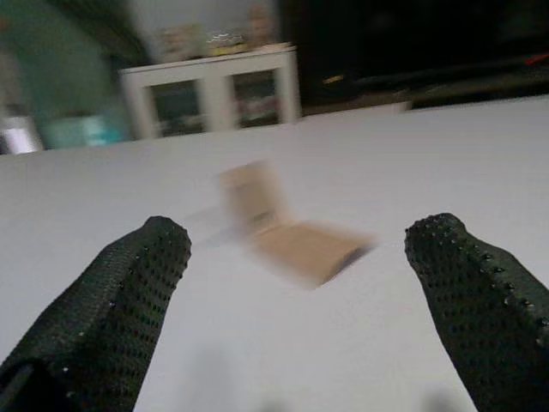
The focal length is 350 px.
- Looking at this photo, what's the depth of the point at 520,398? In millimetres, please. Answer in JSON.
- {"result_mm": 64}
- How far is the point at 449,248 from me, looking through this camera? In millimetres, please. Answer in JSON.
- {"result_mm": 84}
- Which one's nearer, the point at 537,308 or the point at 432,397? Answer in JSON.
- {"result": "point at 537,308"}
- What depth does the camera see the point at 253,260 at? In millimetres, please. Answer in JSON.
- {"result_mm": 274}
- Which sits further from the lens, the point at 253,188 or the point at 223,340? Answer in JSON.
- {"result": "point at 253,188"}
